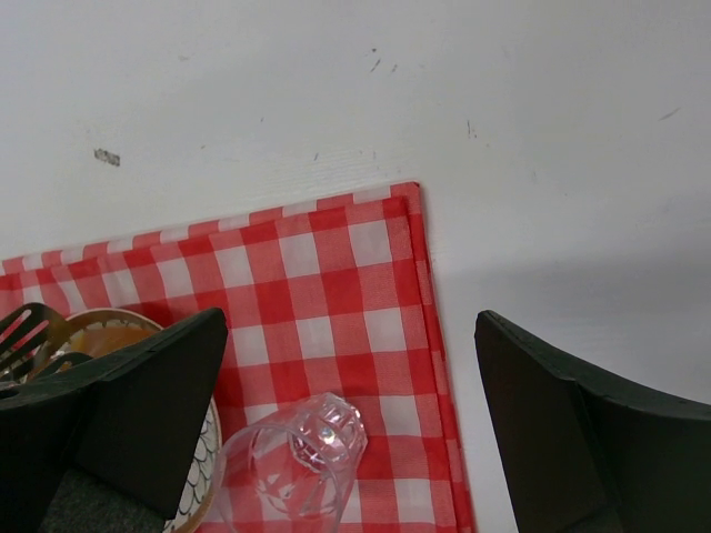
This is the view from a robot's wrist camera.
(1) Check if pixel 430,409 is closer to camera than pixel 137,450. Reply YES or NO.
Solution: NO.
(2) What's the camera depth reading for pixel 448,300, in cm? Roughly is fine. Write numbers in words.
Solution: Thirty-one centimetres.
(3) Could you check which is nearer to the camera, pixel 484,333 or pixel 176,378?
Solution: Pixel 176,378.
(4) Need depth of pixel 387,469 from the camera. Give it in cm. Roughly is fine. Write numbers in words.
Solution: Thirty-two centimetres.
